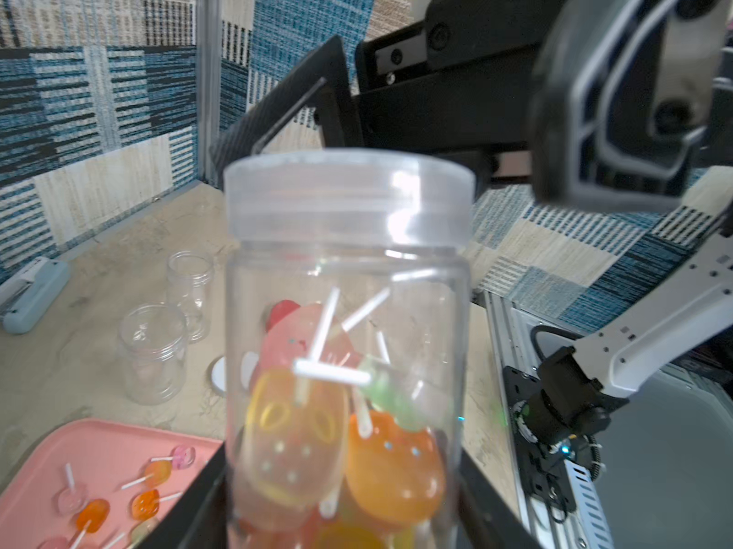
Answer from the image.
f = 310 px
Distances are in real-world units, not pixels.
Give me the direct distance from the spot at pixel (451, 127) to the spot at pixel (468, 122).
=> 0.6 cm.
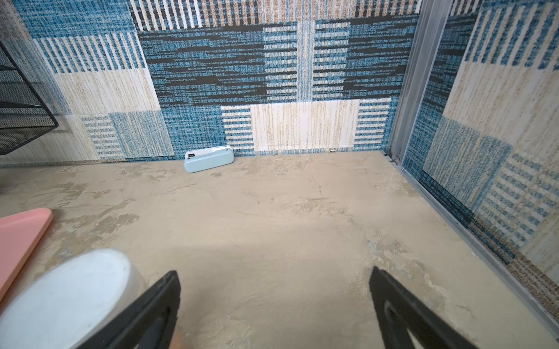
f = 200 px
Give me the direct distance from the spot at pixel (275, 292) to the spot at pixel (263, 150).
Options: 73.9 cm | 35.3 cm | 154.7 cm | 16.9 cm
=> 35.3 cm
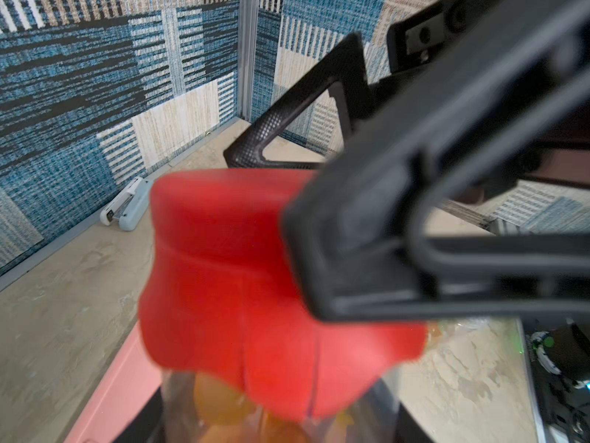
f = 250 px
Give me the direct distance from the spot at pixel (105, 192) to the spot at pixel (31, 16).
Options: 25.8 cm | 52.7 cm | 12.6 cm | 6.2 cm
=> 25.8 cm
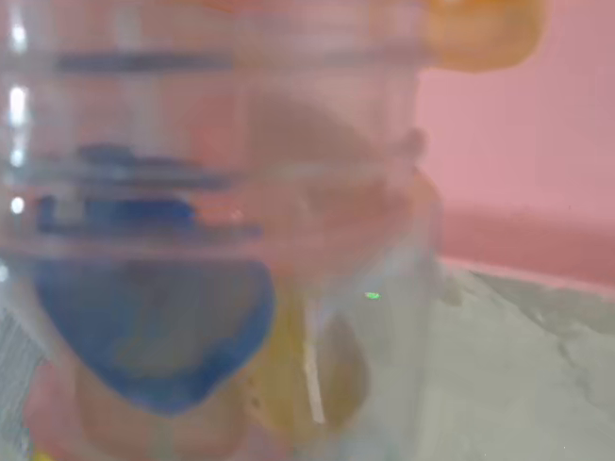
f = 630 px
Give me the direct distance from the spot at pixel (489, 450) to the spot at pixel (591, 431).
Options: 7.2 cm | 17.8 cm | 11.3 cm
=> 7.2 cm
